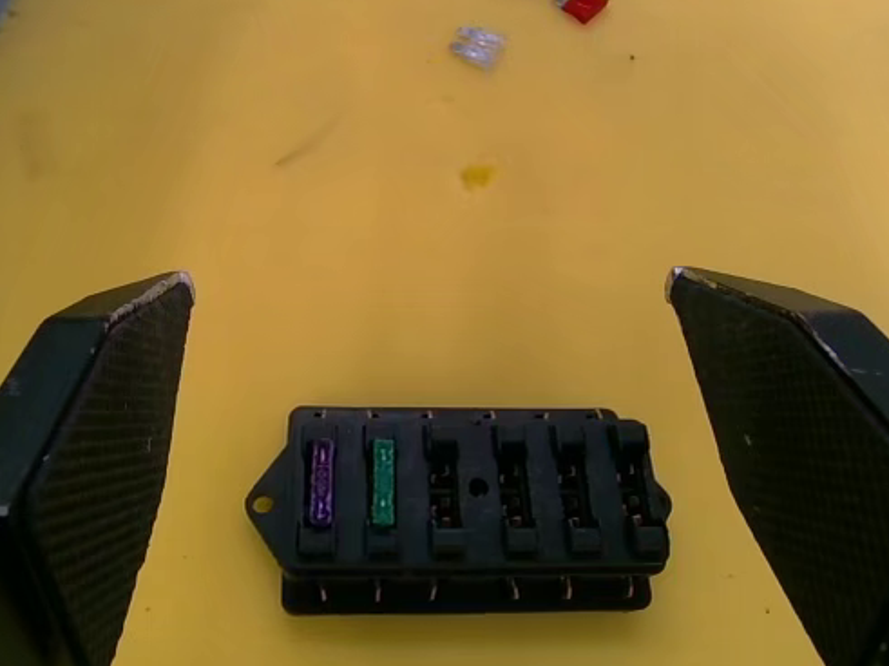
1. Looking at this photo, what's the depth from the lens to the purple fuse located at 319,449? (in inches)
Approximately 6.9 inches
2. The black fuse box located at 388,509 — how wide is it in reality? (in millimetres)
Approximately 48 millimetres
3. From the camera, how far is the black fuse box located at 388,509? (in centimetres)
Approximately 16.6 centimetres
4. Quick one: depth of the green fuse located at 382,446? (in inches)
Approximately 6.9 inches
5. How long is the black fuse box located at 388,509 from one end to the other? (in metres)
Approximately 0.106 metres
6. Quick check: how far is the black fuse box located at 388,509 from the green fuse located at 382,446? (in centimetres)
Approximately 1.5 centimetres
